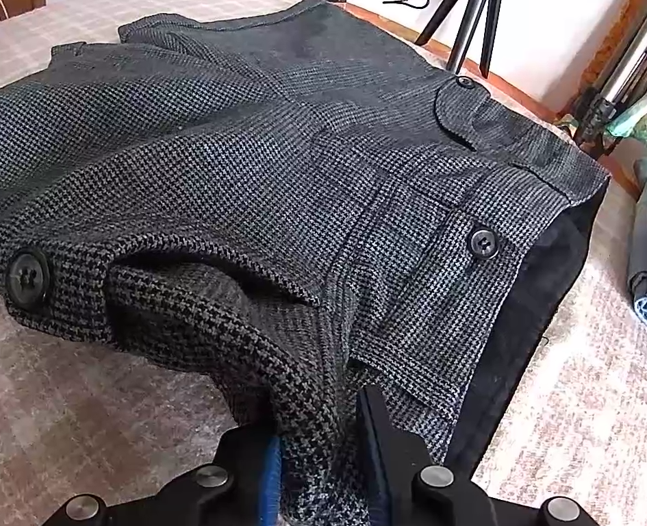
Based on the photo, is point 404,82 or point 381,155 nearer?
point 381,155

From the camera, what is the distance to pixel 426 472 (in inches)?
2.91

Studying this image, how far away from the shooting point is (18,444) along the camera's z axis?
11.9 centimetres

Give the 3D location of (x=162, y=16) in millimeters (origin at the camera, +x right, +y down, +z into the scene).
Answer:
(-150, -239, 333)

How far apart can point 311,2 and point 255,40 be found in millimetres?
158

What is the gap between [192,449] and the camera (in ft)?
0.44

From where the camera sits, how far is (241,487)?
7.2cm

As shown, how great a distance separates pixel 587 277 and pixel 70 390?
0.32 metres

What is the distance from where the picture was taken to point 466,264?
212mm

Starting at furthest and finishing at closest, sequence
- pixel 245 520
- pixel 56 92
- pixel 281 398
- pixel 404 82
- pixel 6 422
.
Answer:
pixel 404 82 > pixel 56 92 > pixel 6 422 > pixel 281 398 > pixel 245 520

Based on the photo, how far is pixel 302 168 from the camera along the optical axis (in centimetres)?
21.5

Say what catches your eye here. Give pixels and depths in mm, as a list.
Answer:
- shorts [245, 185]: 191 mm

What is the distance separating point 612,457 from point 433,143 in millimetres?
221

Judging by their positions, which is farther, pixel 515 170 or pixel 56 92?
pixel 515 170

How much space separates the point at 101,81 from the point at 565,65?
1.718ft

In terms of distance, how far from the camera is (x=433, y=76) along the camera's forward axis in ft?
1.20

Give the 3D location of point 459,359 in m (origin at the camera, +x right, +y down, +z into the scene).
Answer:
(0.061, 0.043, 0.179)

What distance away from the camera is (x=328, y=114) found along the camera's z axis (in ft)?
0.85
